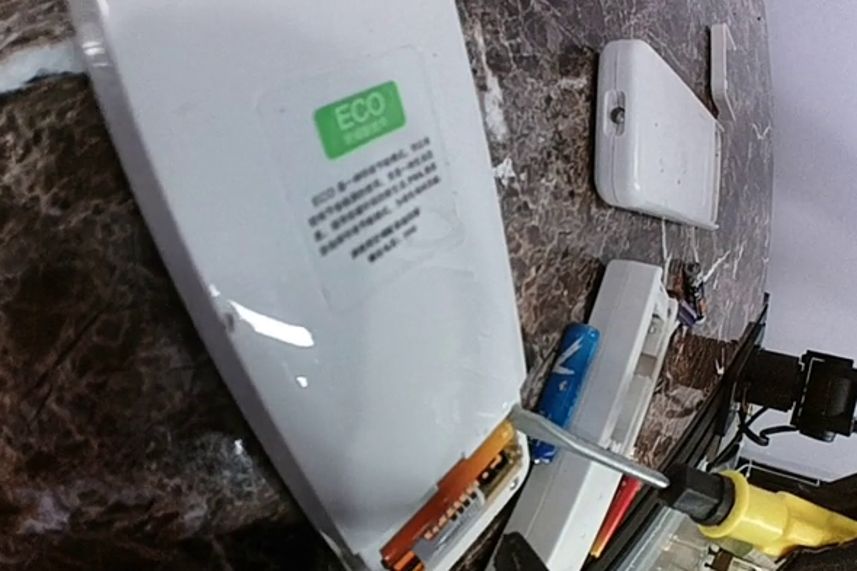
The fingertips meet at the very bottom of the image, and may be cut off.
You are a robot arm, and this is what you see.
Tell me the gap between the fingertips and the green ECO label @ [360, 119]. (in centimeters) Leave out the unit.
8.3
